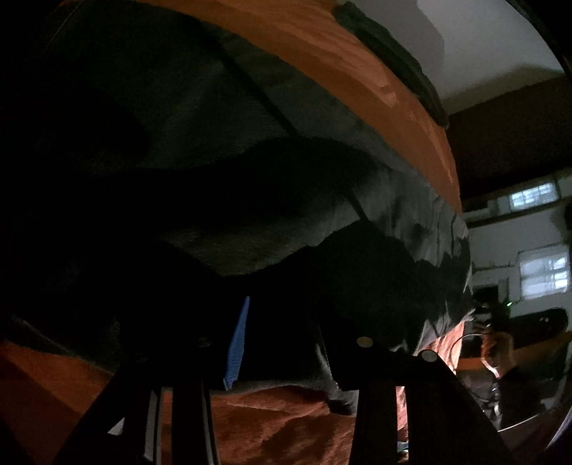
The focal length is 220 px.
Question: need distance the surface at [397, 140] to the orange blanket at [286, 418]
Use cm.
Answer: It comes to 41.2 centimeters.

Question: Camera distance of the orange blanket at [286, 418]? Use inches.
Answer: Around 5.2 inches.

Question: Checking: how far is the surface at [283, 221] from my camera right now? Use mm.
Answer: Around 123 millimeters.

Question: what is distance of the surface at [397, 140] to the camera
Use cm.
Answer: 31.7 centimeters or so.

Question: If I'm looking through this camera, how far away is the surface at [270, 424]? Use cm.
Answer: I'd estimate 12.5 centimeters.

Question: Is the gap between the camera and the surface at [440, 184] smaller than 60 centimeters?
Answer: Yes.

